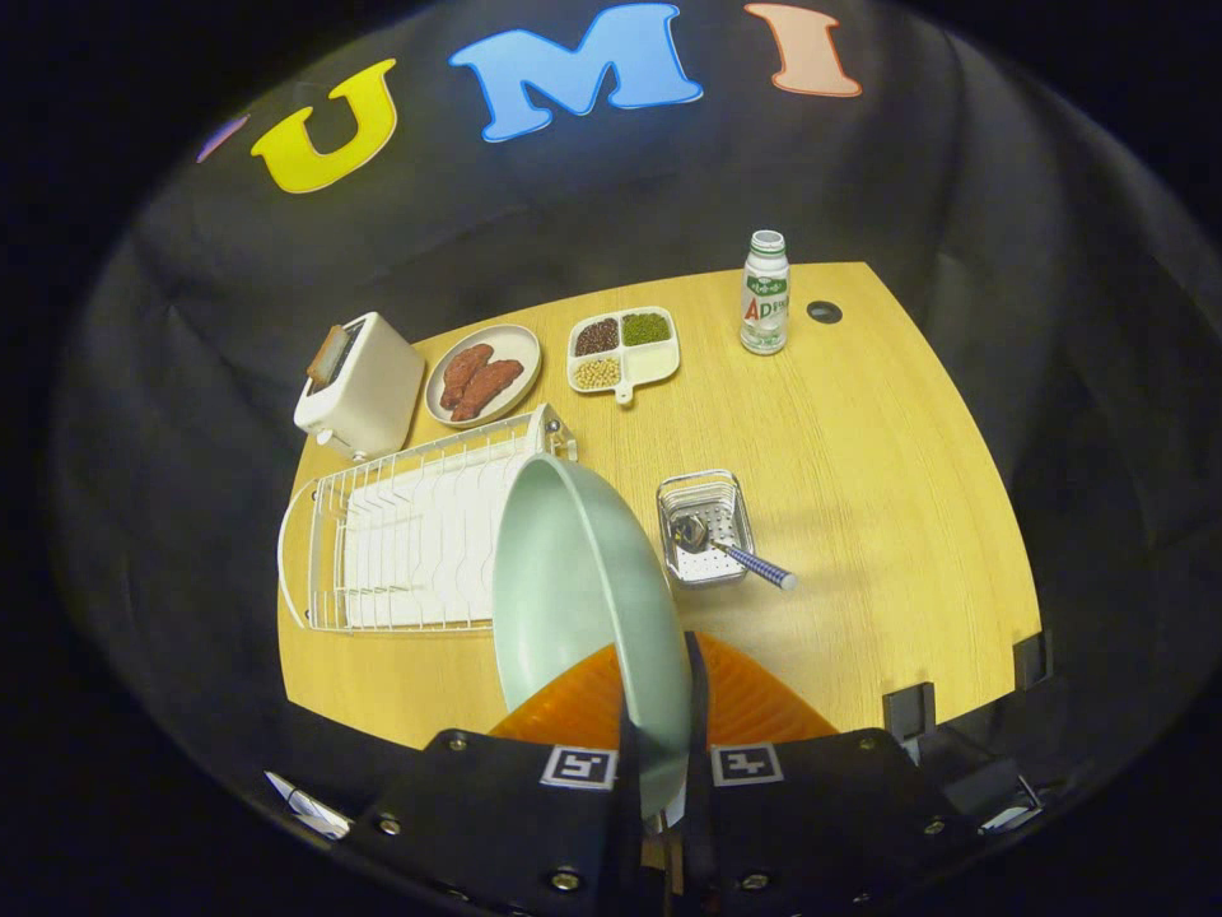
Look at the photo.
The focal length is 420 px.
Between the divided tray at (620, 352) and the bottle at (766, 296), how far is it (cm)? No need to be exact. 21 cm.
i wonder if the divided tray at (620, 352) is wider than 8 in No.
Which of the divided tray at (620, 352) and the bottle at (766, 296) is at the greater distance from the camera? The divided tray.
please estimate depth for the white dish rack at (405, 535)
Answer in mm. 456 mm.
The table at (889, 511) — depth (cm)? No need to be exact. 41 cm.
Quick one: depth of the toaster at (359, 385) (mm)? 429 mm.
